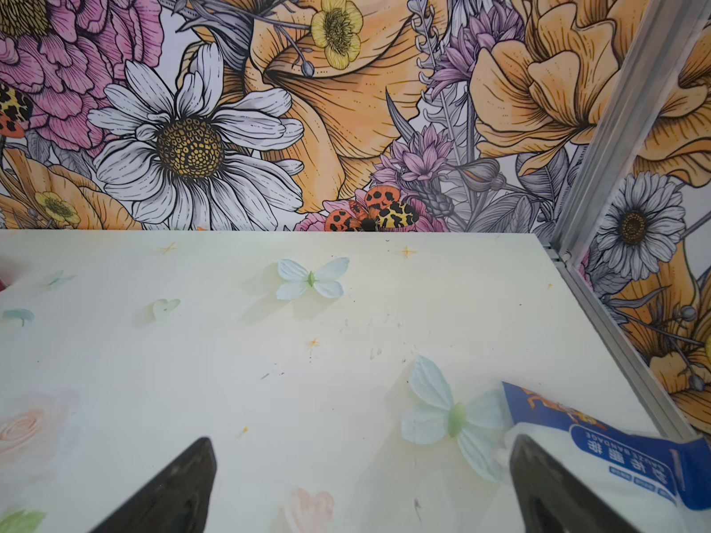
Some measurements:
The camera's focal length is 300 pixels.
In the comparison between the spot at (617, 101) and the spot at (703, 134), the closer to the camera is the spot at (703, 134).
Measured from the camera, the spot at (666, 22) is 313 mm away.
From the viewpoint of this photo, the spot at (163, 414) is 276 mm away.
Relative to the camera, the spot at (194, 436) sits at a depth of 259 mm.
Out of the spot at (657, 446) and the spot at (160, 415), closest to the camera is the spot at (657, 446).
